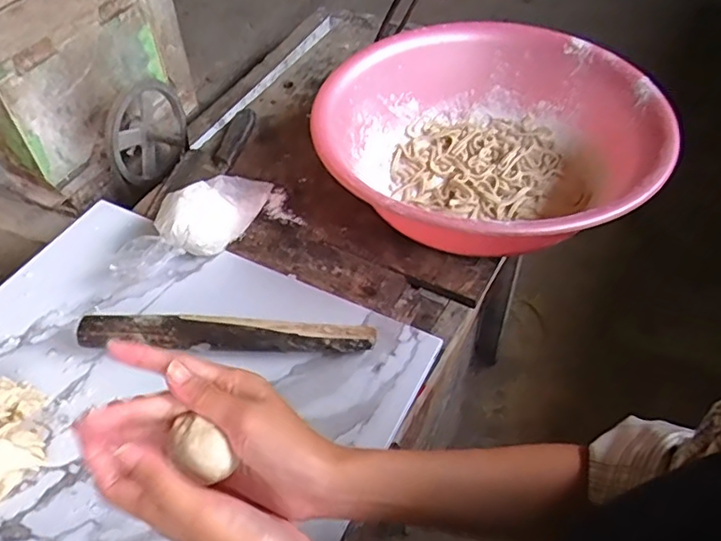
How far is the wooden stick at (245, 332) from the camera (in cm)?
60.3
